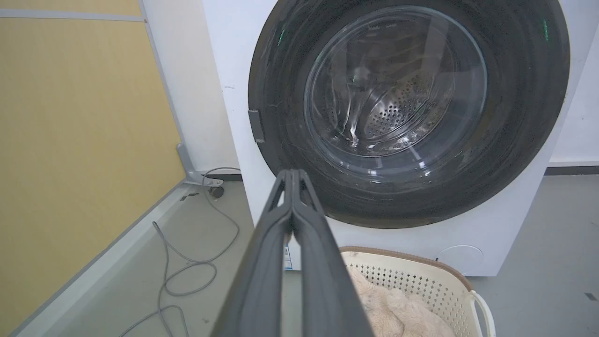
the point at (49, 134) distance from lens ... 57 centimeters
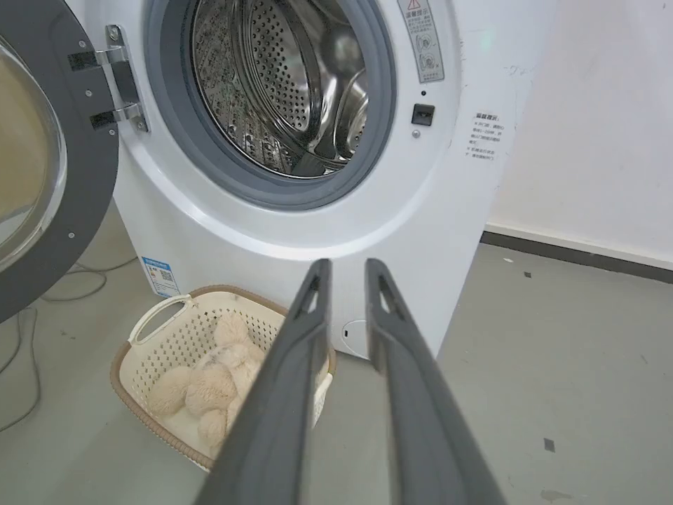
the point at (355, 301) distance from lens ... 56 centimeters
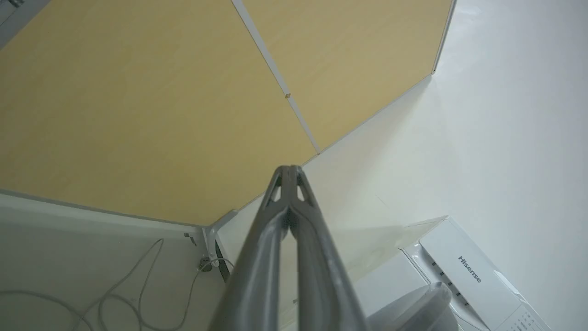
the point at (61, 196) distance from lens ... 58 centimeters
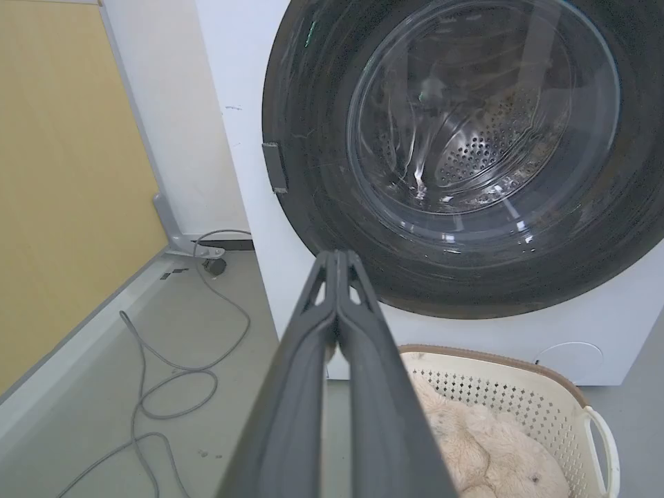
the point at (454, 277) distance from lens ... 46 centimeters
